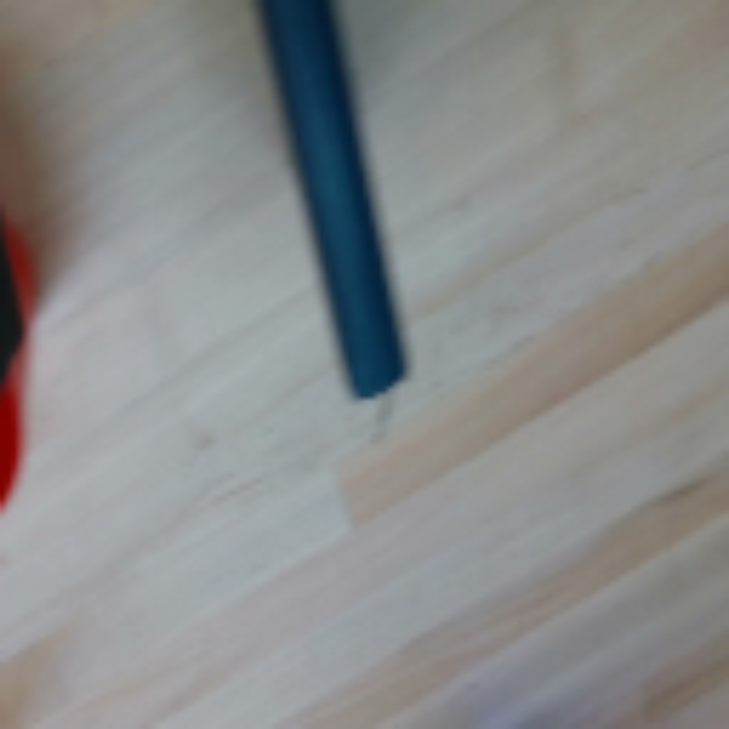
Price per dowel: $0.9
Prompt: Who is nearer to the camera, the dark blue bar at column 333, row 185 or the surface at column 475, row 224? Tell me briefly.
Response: That would be the dark blue bar at column 333, row 185.

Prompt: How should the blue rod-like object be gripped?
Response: Close the gripper across its narrow width, gently enough that it doesn't roll or slip.

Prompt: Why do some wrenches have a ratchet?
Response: A ratchet lets you keep turning a fastener without lifting the wrench off and refitting it.

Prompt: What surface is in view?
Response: It is a pale wooden surface made of joined strips.

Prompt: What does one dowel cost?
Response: $0.9 per dowel

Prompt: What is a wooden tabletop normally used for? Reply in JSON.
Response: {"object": "wooden tabletop", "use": "holding things at a convenient height for work or meals"}

